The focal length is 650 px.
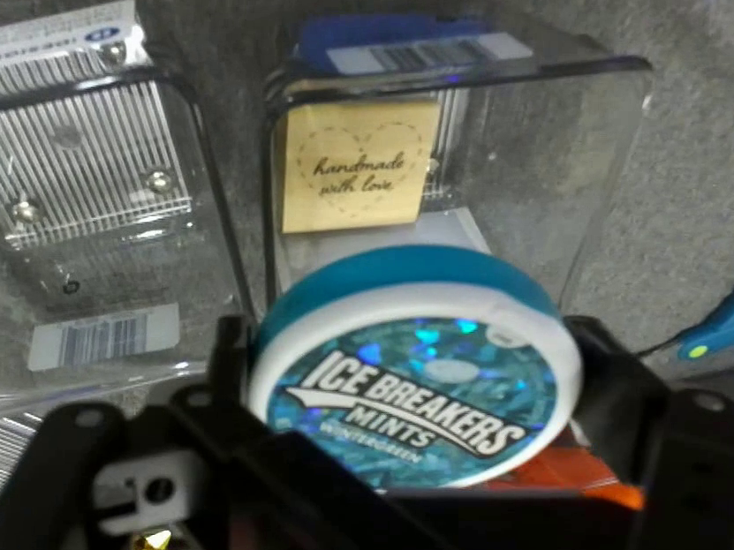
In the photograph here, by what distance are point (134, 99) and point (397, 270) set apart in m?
0.128

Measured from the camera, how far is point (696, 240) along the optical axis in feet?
1.117

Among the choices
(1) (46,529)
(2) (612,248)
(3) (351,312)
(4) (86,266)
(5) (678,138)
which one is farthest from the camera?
(2) (612,248)

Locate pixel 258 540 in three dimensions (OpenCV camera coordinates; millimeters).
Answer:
(-17, 40, 97)

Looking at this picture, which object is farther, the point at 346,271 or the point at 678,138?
the point at 678,138

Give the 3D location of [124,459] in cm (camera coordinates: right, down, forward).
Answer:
(-4.1, 3.1, 10.5)

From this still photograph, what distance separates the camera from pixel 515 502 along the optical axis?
99mm

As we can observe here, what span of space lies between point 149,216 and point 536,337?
0.543 feet

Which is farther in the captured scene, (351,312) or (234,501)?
(351,312)

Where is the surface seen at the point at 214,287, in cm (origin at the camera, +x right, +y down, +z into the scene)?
(-6.8, 0.5, 28.1)

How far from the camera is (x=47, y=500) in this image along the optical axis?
8.5cm

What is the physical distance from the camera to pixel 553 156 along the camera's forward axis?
28.1cm

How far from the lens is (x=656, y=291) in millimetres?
360

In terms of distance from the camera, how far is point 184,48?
0.688 ft

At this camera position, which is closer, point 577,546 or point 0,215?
point 577,546

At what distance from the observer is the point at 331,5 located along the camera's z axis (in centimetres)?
21.4

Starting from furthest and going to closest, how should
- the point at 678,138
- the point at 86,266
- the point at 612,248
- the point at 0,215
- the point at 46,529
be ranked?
the point at 612,248 → the point at 678,138 → the point at 86,266 → the point at 0,215 → the point at 46,529

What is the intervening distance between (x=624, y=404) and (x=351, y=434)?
5.9cm

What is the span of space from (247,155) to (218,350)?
0.123 metres

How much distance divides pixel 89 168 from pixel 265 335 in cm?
12.7

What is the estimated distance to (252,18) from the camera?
20.9 cm

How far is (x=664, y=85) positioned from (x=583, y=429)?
6.74 inches

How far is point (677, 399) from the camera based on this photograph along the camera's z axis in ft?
0.426
